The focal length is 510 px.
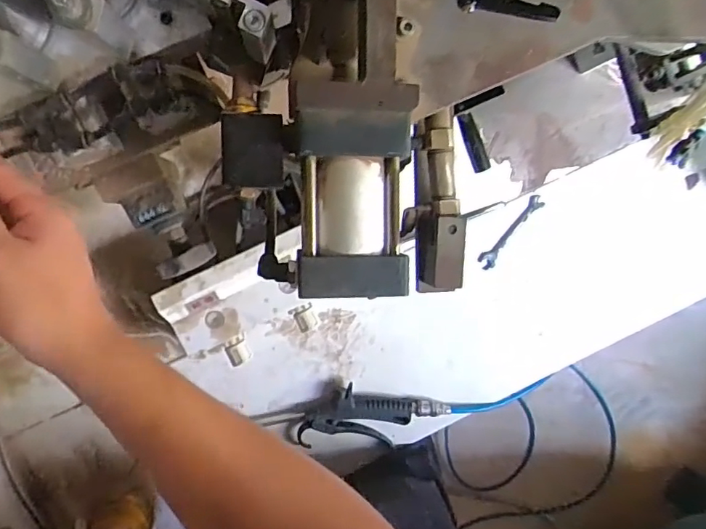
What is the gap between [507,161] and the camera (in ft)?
2.43

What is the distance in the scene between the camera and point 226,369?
71.8cm

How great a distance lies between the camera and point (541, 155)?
2.435 feet

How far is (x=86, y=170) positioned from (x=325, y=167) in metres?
0.24

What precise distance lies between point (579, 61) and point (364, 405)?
1.921ft

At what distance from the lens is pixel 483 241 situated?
741 millimetres

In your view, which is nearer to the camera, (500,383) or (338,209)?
(338,209)

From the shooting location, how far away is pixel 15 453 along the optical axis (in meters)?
0.68

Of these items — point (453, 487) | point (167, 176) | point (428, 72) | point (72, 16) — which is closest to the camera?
point (72, 16)

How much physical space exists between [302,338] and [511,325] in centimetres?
33.1

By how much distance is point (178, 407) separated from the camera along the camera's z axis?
1.033 ft

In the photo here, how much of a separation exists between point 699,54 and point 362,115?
444 millimetres

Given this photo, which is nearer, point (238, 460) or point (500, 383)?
point (238, 460)

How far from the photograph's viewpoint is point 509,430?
140.0cm

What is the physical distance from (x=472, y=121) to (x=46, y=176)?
1.620ft

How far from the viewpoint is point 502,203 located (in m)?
0.74

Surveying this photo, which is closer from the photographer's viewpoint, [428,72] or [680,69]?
[428,72]

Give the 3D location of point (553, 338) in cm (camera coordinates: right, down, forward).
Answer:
(29.2, 10.7, 74.4)

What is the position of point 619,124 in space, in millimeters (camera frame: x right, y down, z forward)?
(383, -201, 735)

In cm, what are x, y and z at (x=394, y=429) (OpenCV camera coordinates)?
(6.0, 24.1, 74.5)

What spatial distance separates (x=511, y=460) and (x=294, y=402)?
35.56 inches

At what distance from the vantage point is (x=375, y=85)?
303mm

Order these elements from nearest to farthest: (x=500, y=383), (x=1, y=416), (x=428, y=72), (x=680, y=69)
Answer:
1. (x=428, y=72)
2. (x=680, y=69)
3. (x=1, y=416)
4. (x=500, y=383)
